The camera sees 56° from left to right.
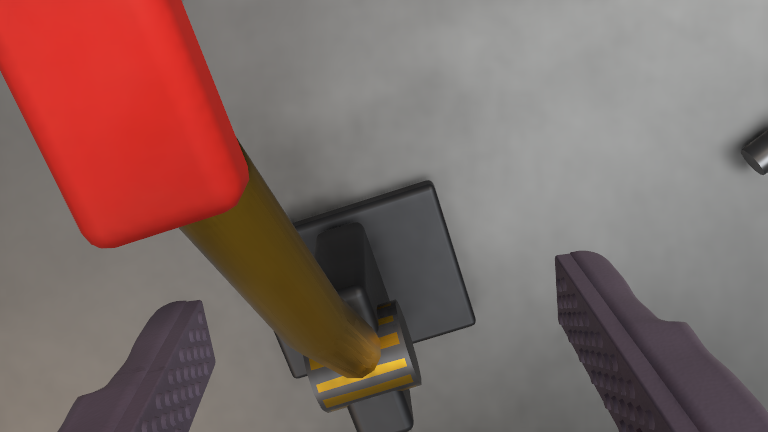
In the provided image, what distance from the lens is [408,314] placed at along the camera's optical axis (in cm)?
36.5

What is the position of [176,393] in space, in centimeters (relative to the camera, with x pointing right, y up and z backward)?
(-4.0, -3.4, -13.8)

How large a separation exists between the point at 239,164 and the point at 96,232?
0.088 ft

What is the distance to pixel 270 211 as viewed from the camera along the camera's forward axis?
165 millimetres

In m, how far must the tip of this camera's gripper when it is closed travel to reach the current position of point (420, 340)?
0.21

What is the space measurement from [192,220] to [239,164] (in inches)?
0.50

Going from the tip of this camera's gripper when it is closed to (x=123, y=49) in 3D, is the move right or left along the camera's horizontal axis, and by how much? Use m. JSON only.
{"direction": "left", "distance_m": 0.040}

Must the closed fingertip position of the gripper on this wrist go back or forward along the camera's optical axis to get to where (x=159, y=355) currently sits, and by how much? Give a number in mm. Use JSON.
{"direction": "back", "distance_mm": 26}

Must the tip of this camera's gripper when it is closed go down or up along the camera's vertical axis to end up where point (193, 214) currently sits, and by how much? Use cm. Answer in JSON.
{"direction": "up", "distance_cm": 2.2}

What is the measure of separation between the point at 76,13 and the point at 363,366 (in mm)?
179

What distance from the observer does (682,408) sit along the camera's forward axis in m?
0.10

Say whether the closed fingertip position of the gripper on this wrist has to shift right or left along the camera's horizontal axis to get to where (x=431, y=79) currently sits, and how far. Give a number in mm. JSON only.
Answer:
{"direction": "right", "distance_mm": 23}

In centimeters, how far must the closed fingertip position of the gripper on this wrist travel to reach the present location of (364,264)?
13.3

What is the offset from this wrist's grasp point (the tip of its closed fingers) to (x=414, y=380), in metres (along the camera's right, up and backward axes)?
(0.012, -0.043, -0.116)

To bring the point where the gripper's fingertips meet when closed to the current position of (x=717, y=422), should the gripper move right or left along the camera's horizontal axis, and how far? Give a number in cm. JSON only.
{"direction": "right", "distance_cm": 4.6}

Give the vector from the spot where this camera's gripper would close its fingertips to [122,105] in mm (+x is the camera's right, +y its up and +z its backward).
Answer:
(-42, 39, 51)

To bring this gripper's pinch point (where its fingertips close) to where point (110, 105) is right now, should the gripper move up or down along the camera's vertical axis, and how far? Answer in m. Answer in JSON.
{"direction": "up", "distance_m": 0.039}

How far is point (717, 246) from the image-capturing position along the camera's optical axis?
37.3 centimetres

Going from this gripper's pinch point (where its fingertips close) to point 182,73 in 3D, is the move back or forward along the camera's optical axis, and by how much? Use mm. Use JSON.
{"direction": "back", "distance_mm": 51}

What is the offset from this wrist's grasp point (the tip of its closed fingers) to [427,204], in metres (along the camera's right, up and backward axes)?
(0.021, 0.027, -0.179)
